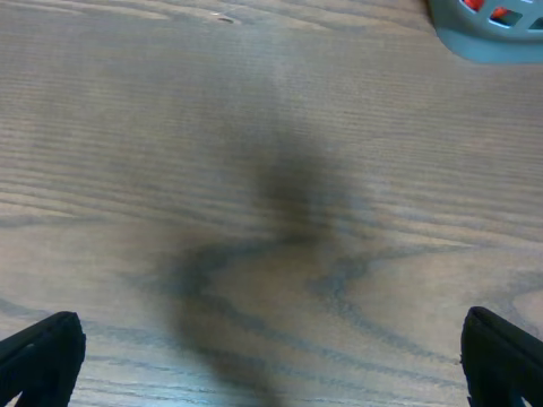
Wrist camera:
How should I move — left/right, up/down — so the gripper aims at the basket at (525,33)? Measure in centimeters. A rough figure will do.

right: 20 centimetres, then up: 7 centimetres

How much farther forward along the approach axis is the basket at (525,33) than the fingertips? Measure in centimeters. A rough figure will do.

23 centimetres

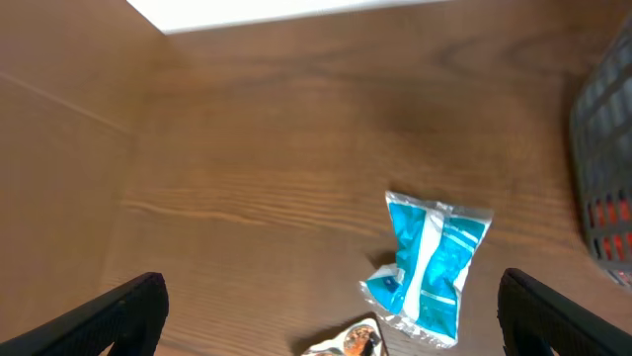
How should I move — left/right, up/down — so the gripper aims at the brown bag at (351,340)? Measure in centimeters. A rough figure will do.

right: 4 centimetres, then down: 26 centimetres

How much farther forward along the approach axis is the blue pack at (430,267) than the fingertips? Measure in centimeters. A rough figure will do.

19 centimetres

